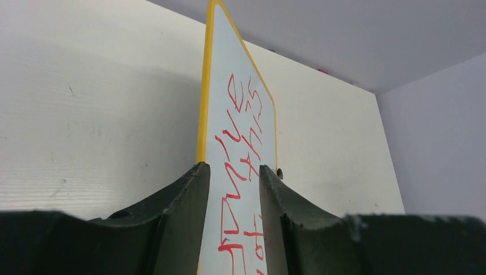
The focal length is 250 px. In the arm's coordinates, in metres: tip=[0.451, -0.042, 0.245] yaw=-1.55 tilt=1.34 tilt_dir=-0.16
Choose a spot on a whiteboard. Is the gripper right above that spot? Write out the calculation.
Whiteboard: at (236, 141)
Where the gripper would land: (130, 206)
Offset right in the picture ≈ 0.066 m
Offset up in the picture ≈ 0.063 m
Picture right, in the arm's axes = (cos(yaw), sin(yaw)) = (cos(-1.55), sin(-1.55)) = (0.021, -1.000)
Picture up, in the arm's axes = (-sin(yaw), cos(yaw)) = (1.000, 0.021)
Move = offset right · picture right + offset up · picture up = 0.066 · (0.021, -1.000) + 0.063 · (1.000, 0.021) = (0.064, -0.065) m
New position = tip + move = (0.451, -0.042) + (0.064, -0.065) = (0.515, -0.107) m
Distance to move = √(0.064² + (-0.065)²) = 0.091 m
Lined up (within 0.02 m)? 0.091 ≥ 0.02, so no
